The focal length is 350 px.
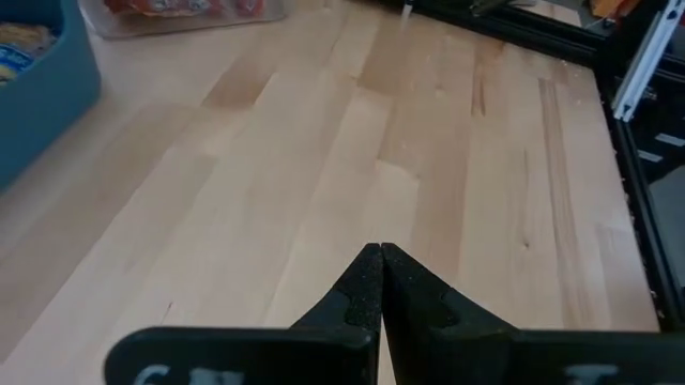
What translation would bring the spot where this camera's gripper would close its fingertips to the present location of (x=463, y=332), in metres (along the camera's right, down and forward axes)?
(0.009, 0.003, -0.054)

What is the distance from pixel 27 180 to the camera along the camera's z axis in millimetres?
283

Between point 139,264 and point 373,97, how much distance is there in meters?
0.294

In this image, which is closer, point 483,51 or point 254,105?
point 254,105

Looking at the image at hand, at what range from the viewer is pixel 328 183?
0.333 m

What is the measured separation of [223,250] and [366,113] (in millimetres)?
217

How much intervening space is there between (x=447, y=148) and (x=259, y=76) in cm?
23.0

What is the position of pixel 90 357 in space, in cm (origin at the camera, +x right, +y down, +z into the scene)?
(-16.8, 10.6, 22.5)

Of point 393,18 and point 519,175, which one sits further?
point 393,18

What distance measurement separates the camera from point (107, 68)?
1.196 feet

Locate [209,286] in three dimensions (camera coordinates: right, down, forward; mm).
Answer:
(-104, 68, 263)

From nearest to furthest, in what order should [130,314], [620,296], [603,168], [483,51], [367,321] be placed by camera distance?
[367,321], [130,314], [620,296], [603,168], [483,51]

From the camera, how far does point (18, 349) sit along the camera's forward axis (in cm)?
22.2

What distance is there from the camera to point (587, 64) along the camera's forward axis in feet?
1.740

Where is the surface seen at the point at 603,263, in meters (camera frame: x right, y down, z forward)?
(0.253, 0.066, 0.336)

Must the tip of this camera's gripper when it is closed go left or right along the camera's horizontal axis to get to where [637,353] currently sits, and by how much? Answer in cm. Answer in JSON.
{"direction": "right", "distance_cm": 2.0}

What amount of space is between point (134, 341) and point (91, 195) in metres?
0.315

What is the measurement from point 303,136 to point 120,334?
0.751 feet

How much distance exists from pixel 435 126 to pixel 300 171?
171 mm

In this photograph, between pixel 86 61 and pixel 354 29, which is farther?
pixel 354 29

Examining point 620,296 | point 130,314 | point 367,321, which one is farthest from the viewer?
point 620,296

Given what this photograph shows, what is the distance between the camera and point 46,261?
252mm

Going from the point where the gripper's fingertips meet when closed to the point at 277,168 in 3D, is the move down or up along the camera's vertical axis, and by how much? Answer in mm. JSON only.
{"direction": "up", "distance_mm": 46}

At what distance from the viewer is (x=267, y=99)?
37.9cm

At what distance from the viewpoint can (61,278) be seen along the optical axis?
0.248 metres

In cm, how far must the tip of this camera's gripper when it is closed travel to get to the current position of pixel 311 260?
18.6

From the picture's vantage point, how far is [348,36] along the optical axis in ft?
1.540
